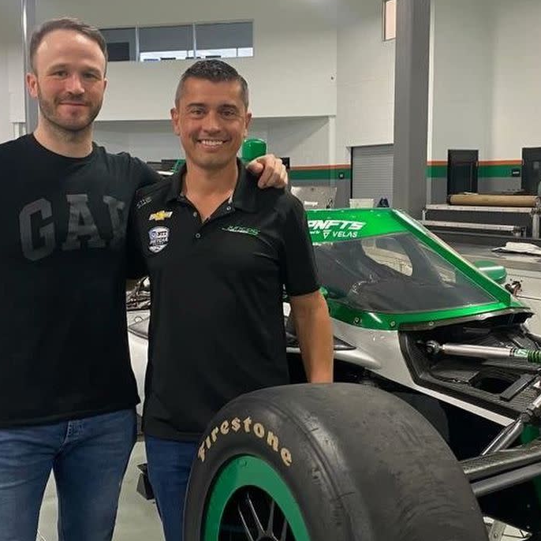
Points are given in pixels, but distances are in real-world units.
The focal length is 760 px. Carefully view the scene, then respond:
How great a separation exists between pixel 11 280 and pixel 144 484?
6.92 feet

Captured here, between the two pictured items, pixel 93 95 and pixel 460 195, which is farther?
pixel 460 195

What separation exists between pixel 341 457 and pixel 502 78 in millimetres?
13123

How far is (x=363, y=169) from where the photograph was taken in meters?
15.9

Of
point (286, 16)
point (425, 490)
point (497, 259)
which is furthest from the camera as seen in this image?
point (286, 16)

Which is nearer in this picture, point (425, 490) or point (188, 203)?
point (425, 490)

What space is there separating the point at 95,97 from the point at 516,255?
200 inches

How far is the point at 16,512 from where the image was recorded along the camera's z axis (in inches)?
75.2

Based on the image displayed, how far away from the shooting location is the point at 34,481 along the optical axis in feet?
6.35

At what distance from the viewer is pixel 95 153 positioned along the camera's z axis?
203 centimetres

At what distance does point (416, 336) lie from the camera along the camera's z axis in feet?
9.00

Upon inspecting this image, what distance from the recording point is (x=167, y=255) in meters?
1.89

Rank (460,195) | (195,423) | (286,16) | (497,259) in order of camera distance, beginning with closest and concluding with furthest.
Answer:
(195,423), (497,259), (460,195), (286,16)

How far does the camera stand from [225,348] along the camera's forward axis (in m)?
1.88

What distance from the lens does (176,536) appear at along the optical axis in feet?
6.62

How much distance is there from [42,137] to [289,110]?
14825 millimetres

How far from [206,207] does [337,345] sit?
1.03m

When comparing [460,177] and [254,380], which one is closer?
[254,380]

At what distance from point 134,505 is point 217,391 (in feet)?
6.86

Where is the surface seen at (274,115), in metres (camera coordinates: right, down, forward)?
(0.08, -3.39, 16.49)

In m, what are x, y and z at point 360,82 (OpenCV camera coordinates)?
(1.84, -3.82, 15.32)

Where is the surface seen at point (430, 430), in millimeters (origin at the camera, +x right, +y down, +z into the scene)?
(287, 286, 1362)

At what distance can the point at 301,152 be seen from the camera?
1706 centimetres
